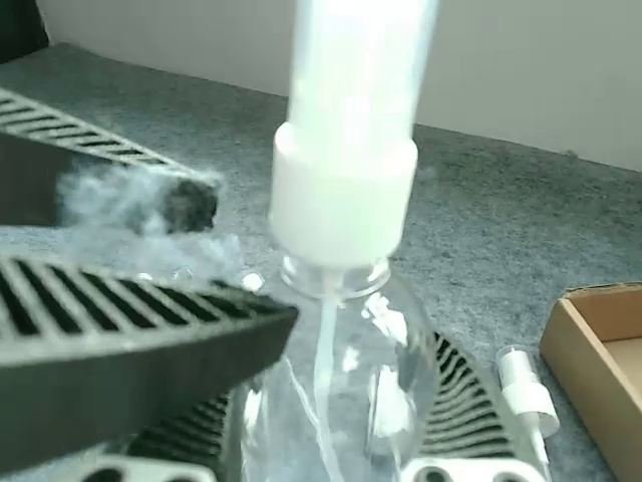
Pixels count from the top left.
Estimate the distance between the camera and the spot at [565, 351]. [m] 0.220 m
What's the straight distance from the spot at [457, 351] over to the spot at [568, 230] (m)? 0.258 m
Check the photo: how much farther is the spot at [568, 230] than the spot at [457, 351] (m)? 0.215 m
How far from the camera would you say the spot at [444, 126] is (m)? 0.448 m
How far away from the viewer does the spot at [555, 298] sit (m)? 0.277 m
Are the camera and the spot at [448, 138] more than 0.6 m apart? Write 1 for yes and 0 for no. 0
